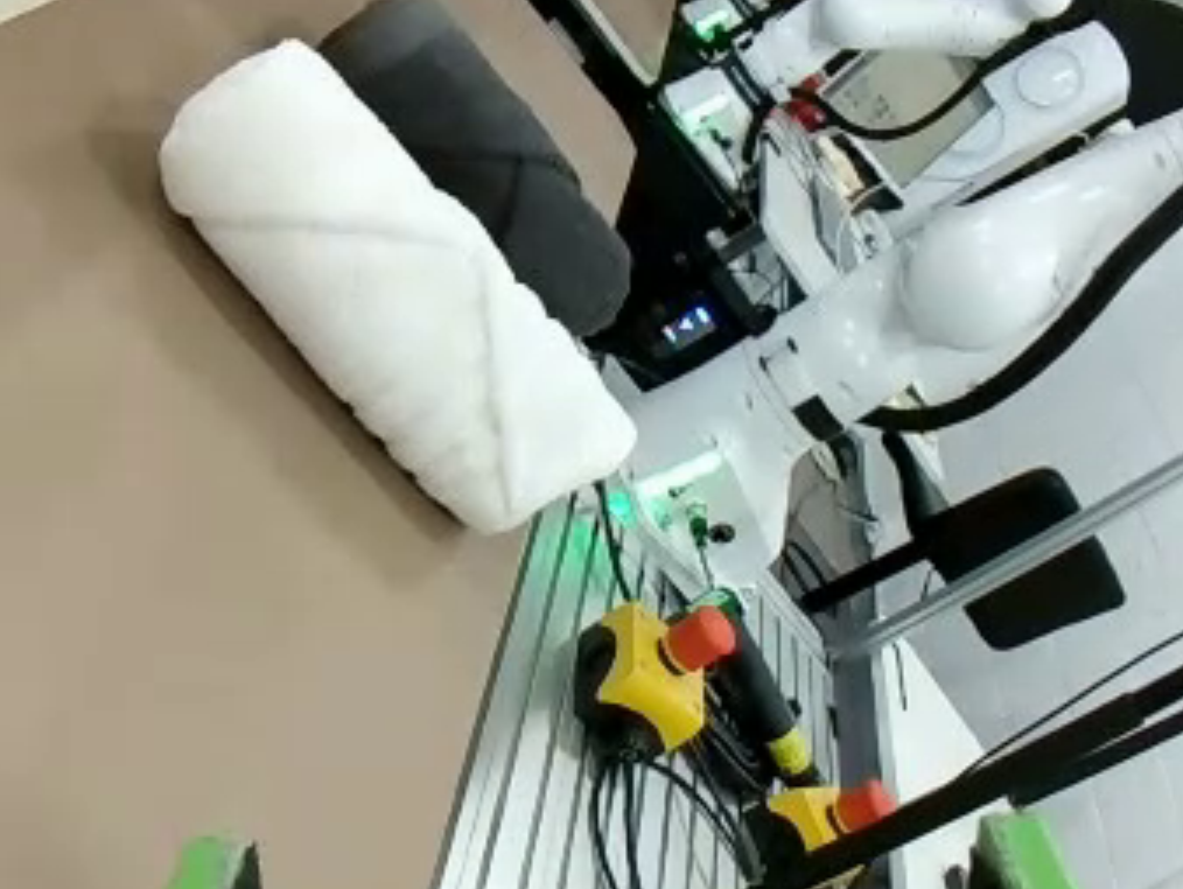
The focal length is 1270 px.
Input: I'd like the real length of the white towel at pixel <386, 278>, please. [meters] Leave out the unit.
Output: 0.209
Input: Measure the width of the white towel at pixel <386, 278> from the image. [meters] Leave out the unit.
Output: 0.085
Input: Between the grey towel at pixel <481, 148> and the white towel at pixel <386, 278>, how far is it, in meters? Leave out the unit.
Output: 0.184
